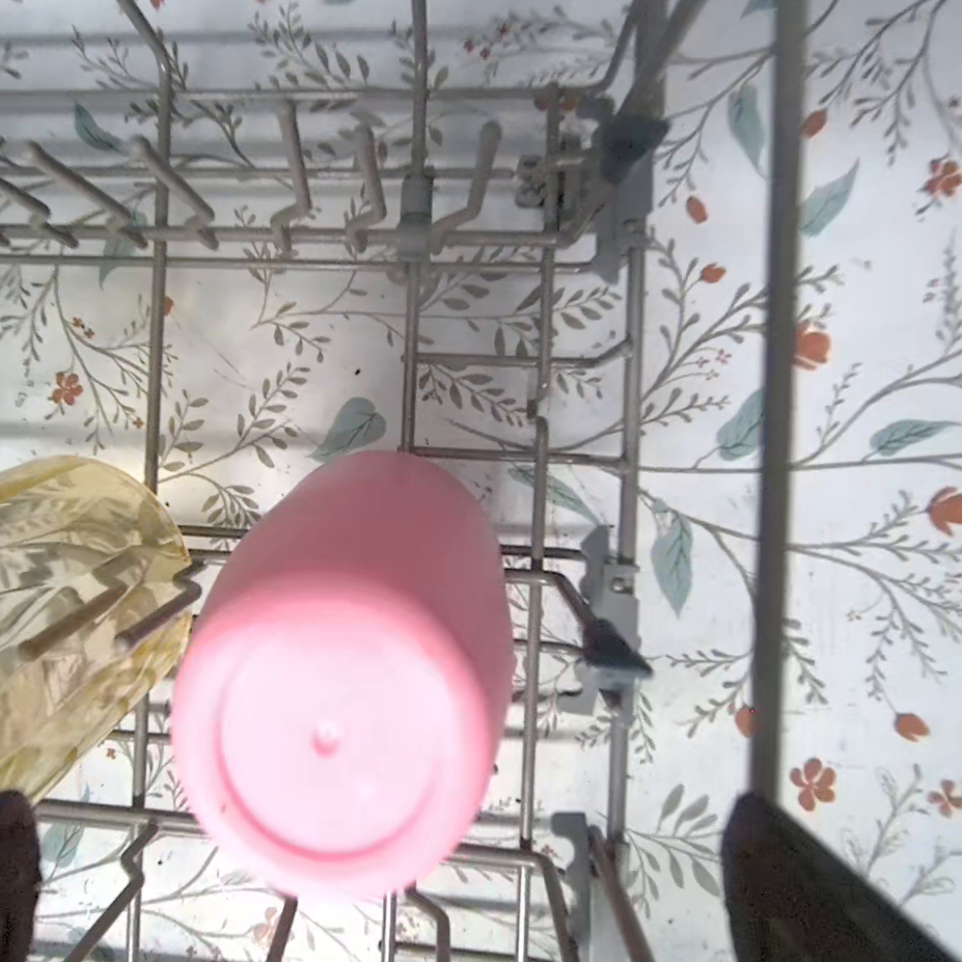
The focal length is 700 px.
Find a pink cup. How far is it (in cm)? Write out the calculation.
Pixel: (344, 687)
Endpoints: (193, 635), (504, 713)
Span in the image = √((504 - 193)² + (713 - 635)²) = 321 px
True span ≈ 5.7 cm
Distance from the camera = focal length × true span / span in the image = 700 × 5.7 / 321 = 12.4 cm
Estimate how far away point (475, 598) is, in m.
0.139
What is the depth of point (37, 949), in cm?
28.0
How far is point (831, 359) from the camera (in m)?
0.258
